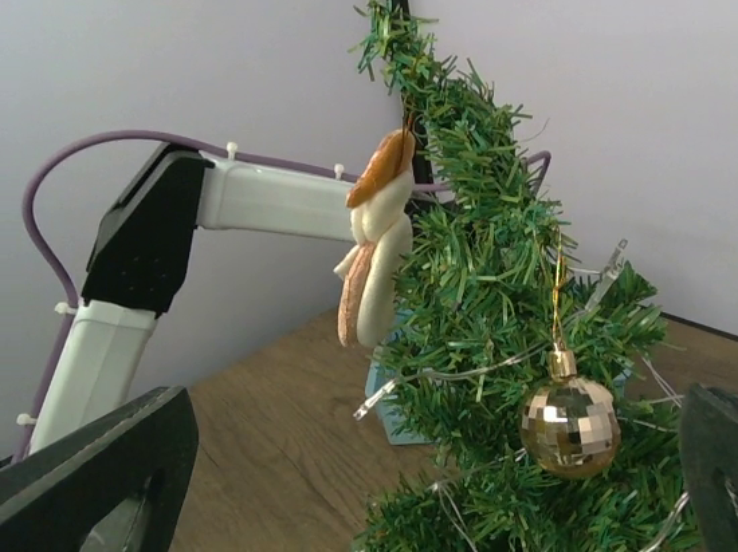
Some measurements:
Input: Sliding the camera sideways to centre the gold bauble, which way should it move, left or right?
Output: right
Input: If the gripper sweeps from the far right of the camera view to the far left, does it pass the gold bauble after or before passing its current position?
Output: before
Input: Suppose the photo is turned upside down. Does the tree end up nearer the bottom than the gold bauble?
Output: yes
